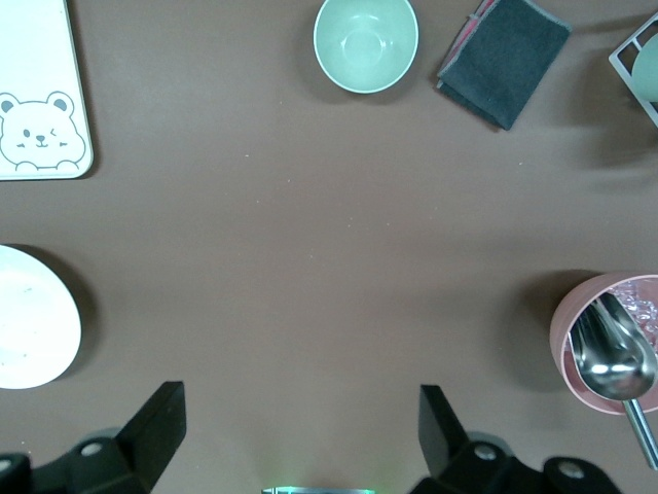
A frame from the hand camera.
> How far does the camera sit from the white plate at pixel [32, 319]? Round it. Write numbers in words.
Fifty-nine centimetres.
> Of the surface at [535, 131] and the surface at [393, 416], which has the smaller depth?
The surface at [535, 131].
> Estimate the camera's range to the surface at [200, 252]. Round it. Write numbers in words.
Fifty-seven centimetres.
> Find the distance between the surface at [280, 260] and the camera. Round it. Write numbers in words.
Fifty-eight centimetres.
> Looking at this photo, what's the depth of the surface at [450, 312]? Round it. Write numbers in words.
Fifty-nine centimetres.
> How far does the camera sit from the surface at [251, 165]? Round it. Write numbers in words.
Fifty-four centimetres.
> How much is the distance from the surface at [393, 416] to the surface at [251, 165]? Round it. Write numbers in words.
Forty-five centimetres.
